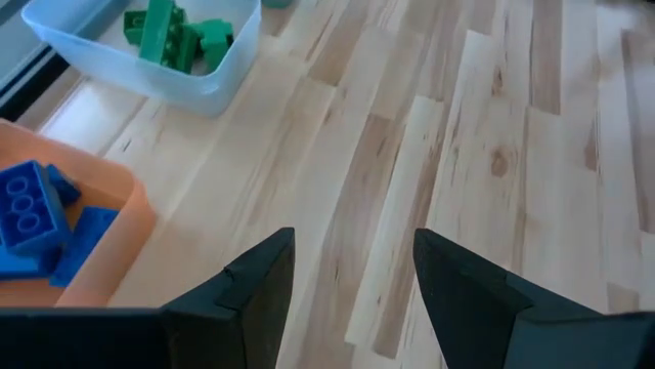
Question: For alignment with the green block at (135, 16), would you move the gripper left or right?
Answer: left

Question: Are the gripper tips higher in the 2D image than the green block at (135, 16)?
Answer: no

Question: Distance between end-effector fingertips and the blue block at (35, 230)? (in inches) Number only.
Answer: 9.6

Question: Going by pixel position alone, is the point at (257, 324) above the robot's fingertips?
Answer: no

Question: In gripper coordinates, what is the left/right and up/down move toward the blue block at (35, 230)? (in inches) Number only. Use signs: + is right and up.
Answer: (-8.4, -1.9)

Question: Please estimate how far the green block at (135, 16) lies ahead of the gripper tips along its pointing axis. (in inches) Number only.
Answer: 11.7

